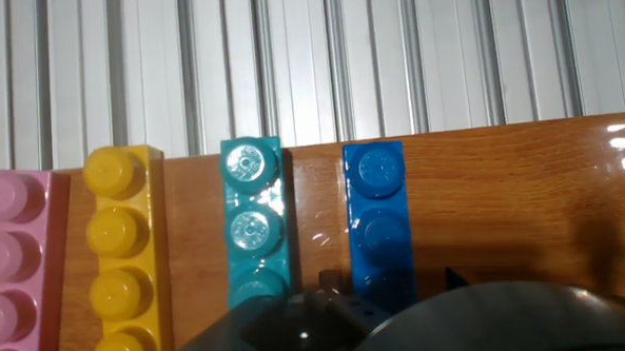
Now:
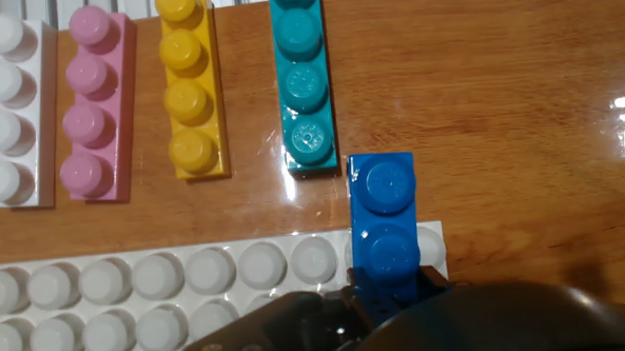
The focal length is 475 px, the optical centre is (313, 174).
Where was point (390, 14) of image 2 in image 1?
hidden
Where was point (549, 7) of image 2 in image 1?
[558, 176]
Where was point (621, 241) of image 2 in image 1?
out of view
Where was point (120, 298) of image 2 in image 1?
out of view
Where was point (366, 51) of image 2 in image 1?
[340, 219]
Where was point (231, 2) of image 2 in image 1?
[184, 151]
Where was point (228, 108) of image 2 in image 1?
[174, 282]
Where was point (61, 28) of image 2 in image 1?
out of view
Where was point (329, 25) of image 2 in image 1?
[298, 186]
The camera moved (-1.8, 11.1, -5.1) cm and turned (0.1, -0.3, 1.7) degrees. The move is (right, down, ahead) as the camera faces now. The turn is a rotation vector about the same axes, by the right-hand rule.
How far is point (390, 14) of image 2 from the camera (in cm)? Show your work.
Same point in image 1: hidden, so can't triangulate
Depth ≈ 33.2 cm
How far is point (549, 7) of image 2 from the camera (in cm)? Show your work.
Same point in image 1: (558, 176)
Lens distortion: small
Corrected for the turn = (558, 176) rotated by (-0.1, 0.3, -1.7) degrees = (561, 170)
Parallax in y = 170 − 7 = 163 px
Pixels from centre = 170 − 174 = -4 px
Depth = (focal length × move down − pixels from centre × move ahead) / parallax = (475 × 11.1 − (-4) × (-5.1)) / 163 = (5272.5 − 20.4) / 163 = 5252.1 / 163 = 32.2 cm
